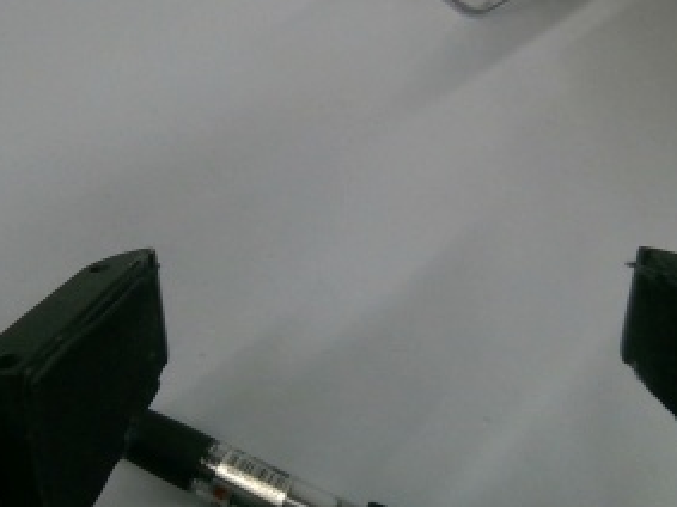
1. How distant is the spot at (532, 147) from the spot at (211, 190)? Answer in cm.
It comes to 10.6 centimeters.
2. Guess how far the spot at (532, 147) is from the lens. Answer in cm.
Close to 17.3 centimeters.
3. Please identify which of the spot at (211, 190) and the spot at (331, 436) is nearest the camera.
The spot at (331, 436) sits closer.
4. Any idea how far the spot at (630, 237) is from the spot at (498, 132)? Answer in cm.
My estimate is 5.3 centimeters.
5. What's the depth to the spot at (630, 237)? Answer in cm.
That's 15.7 centimeters.
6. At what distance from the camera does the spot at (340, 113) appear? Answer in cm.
About 17.4 centimeters from the camera.
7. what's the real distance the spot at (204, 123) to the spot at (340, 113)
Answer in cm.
About 4.5 centimeters, straight-line.
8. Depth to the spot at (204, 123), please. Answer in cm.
16.8 centimeters, roughly.
